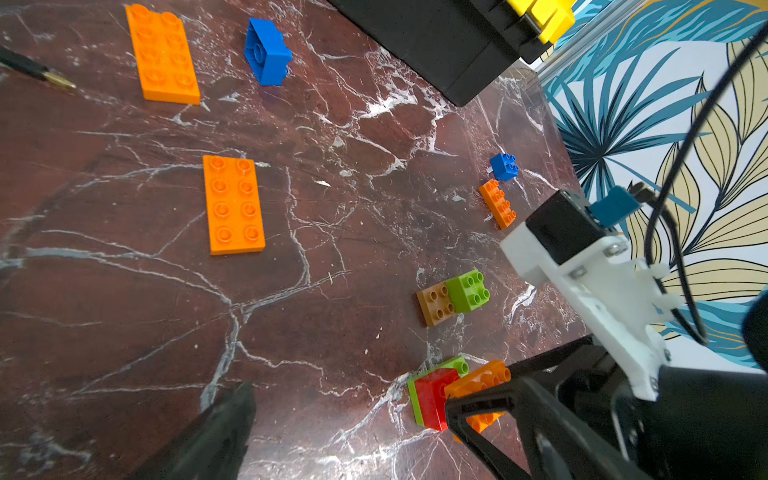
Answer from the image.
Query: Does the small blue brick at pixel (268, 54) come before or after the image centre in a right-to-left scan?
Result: after
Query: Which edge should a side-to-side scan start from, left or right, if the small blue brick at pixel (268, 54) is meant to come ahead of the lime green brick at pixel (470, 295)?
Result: left
